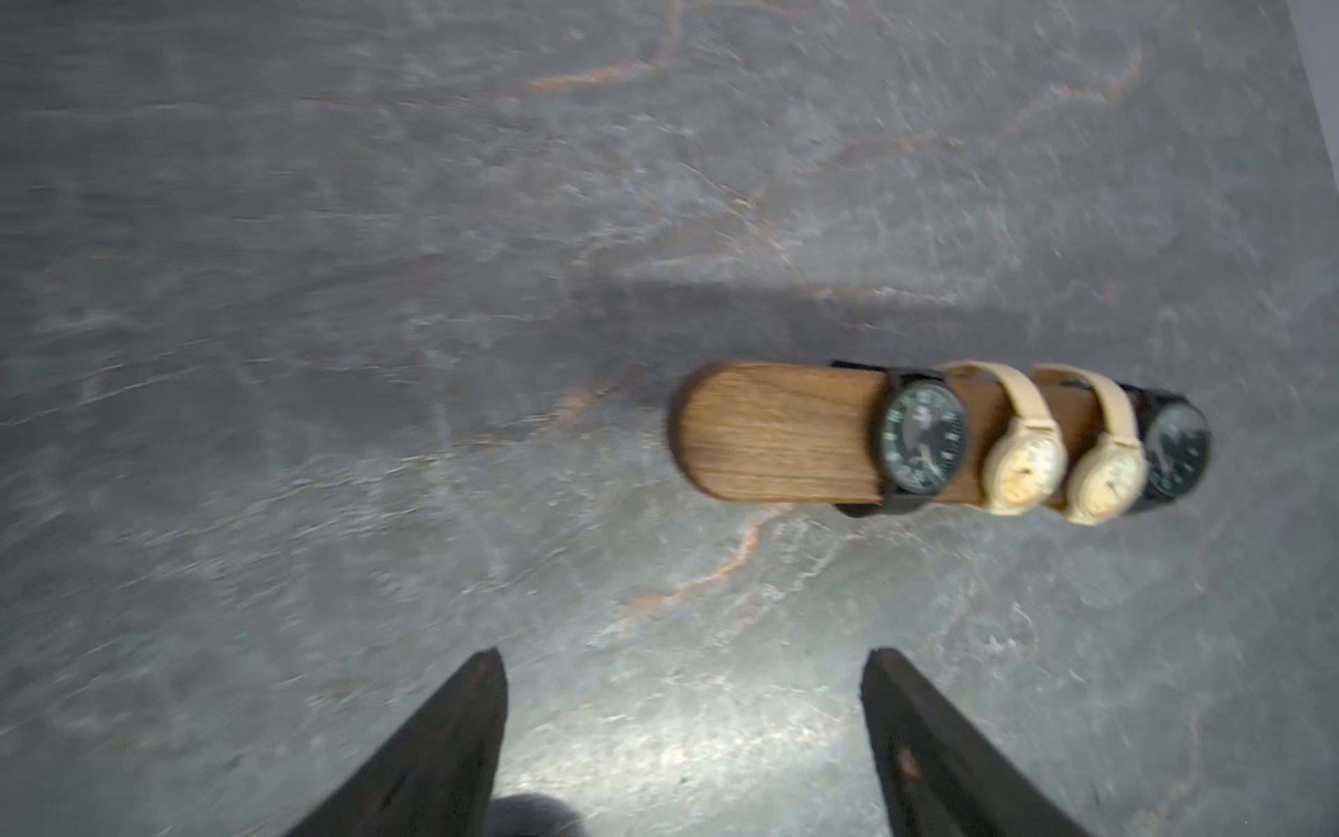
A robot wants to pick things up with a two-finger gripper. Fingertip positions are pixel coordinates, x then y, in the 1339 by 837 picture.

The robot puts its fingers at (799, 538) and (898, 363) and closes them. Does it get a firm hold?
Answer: Yes

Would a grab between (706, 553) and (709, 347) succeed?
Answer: No

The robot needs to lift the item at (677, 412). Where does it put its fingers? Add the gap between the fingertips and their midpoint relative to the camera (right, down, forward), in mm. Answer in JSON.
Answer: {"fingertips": [[839, 347], [856, 544]], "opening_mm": 78, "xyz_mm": [73, 12, 199]}

